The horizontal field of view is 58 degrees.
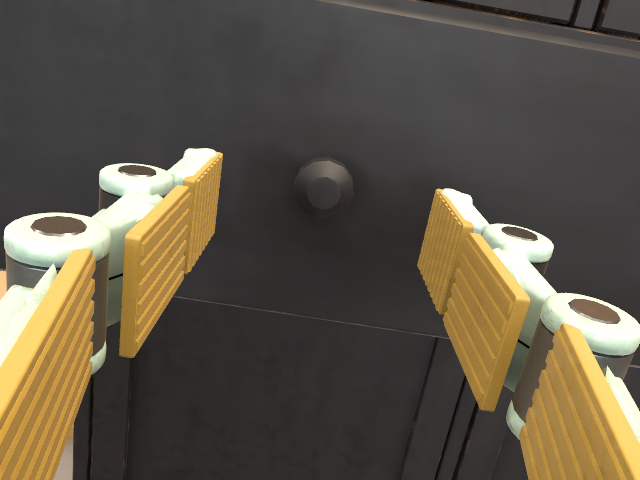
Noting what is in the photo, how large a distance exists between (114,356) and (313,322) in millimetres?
229

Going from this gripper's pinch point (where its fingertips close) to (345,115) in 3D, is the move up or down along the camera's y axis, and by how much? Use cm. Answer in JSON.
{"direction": "up", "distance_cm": 5.4}

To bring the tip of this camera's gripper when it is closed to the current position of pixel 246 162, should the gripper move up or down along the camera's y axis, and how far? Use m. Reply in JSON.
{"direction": "up", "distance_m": 0.033}

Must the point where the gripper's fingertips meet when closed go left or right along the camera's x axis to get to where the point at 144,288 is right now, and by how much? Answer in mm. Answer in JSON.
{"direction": "left", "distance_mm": 42}

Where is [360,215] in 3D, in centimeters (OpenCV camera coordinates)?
(2.0, -1.2, 28.0)

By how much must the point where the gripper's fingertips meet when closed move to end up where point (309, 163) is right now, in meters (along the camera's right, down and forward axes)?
(-0.005, -0.029, 0.046)

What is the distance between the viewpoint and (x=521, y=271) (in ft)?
0.50

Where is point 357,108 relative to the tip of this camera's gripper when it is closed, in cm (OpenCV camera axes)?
(1.6, -5.6, 6.2)

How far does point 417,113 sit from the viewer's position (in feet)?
0.86

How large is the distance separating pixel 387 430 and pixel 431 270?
539 mm

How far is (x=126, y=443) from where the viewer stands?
0.70 meters

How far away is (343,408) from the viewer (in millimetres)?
687

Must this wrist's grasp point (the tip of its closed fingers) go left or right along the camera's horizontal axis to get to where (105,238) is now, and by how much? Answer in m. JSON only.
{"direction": "left", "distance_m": 0.047}

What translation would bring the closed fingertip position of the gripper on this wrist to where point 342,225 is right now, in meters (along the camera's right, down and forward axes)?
(0.010, -0.004, 0.082)

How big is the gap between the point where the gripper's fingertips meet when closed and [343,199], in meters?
0.05

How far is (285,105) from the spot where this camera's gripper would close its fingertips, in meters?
0.09

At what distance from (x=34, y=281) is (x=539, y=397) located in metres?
0.11

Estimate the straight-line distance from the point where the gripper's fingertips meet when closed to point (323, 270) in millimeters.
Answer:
92

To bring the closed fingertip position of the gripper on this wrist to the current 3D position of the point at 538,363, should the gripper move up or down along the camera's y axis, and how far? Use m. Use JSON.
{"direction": "down", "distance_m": 0.031}

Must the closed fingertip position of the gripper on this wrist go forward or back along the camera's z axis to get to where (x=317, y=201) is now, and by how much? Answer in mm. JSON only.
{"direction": "forward", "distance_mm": 44}
